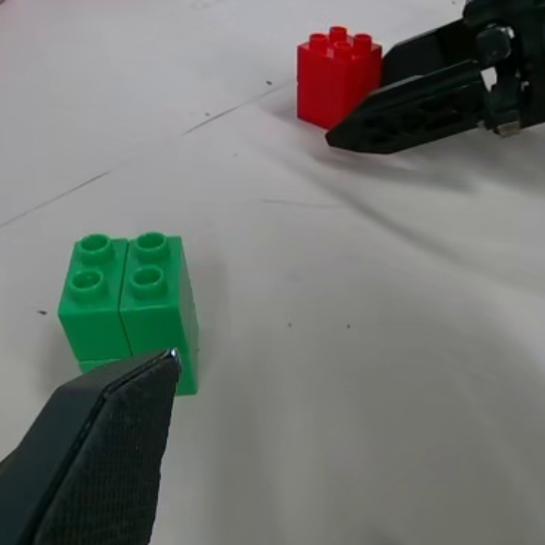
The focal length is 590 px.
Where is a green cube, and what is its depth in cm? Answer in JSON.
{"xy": [89, 316], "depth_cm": 15.7}
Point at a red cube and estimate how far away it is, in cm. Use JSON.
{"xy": [338, 62], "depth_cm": 27.1}
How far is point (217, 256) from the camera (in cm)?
23.6
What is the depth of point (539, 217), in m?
0.253
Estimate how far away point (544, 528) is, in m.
0.152
